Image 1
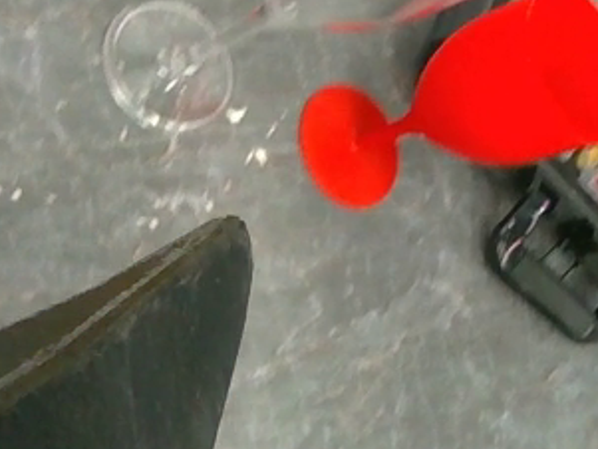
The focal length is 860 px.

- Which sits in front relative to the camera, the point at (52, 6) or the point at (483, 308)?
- Closer: the point at (52, 6)
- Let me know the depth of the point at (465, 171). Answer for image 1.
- Close to 572 millimeters.
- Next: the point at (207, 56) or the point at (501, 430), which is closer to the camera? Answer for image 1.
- Closer: the point at (207, 56)
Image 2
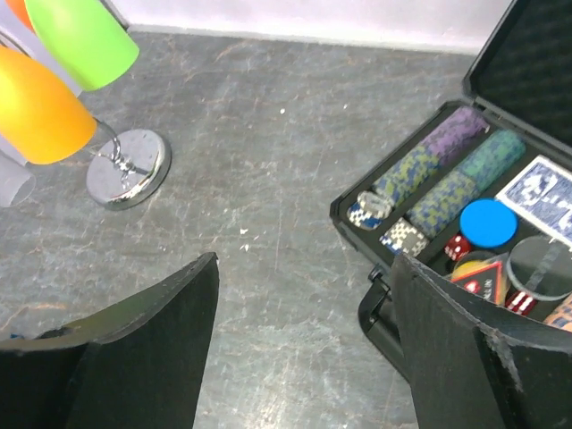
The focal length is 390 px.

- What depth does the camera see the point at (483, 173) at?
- It's about 375 millimeters away.
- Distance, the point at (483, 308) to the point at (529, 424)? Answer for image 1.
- Estimated: 84 millimeters.
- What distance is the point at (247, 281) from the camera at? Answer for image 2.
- I'd estimate 479 millimeters.
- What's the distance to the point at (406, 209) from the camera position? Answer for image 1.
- About 529 millimeters.
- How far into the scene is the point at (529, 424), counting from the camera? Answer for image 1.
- 566 millimeters or so.
